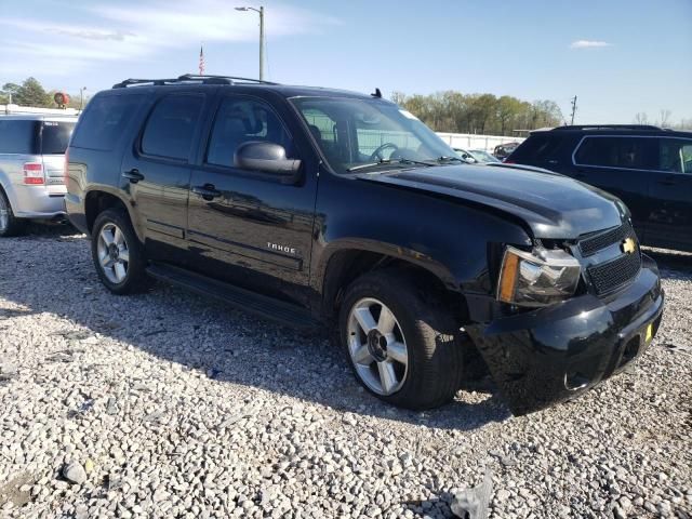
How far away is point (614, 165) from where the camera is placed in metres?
7.53

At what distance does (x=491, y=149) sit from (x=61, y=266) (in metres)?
39.9

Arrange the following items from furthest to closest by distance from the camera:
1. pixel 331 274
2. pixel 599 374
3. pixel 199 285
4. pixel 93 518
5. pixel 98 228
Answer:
1. pixel 98 228
2. pixel 199 285
3. pixel 331 274
4. pixel 599 374
5. pixel 93 518

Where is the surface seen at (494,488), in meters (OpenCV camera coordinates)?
(0.68, 1.05, 2.60)

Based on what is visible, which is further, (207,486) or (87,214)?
(87,214)

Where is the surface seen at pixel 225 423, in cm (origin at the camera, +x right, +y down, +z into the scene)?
(-67, 91, 313)

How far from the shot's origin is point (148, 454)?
9.36ft

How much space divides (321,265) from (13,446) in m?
1.92

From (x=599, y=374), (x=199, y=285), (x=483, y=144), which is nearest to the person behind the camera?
(x=599, y=374)

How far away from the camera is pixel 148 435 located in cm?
302

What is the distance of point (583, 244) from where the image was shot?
9.77ft

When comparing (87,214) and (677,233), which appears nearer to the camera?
(87,214)

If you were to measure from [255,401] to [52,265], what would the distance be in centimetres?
458

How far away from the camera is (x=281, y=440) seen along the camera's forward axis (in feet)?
9.77

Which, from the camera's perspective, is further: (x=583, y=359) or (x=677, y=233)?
(x=677, y=233)

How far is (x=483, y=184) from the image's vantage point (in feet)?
10.9

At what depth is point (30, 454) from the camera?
2.85 metres

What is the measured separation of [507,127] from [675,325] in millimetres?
78561

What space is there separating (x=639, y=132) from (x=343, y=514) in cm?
697

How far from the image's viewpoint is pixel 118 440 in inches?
117

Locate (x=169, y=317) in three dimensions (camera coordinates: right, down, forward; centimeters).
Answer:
(-153, 50, 491)

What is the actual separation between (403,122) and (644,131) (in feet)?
15.2

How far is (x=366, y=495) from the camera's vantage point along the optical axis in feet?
8.35
